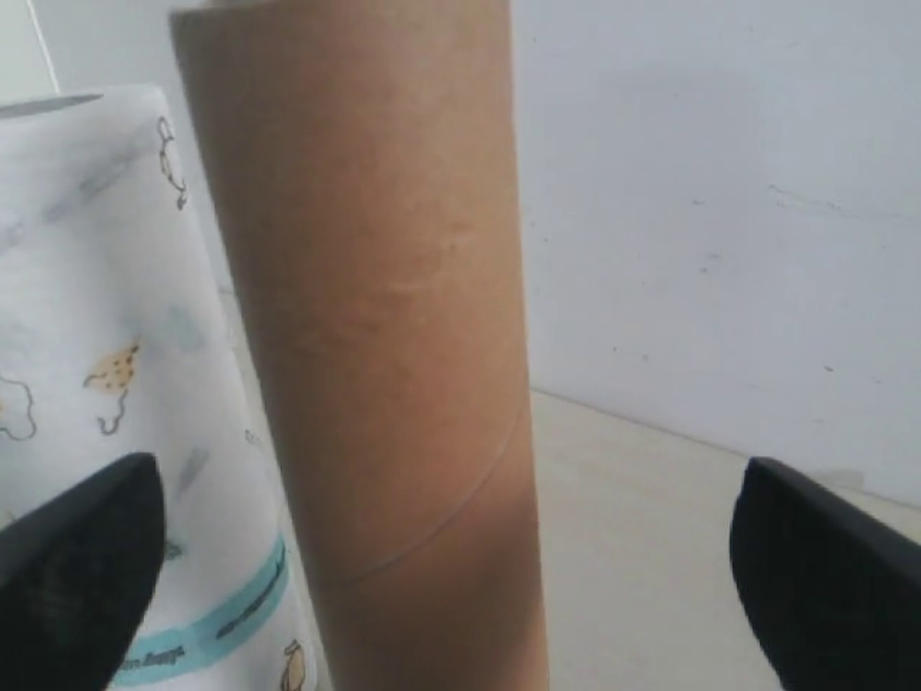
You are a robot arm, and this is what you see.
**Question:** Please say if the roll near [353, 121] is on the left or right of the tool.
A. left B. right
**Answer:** A

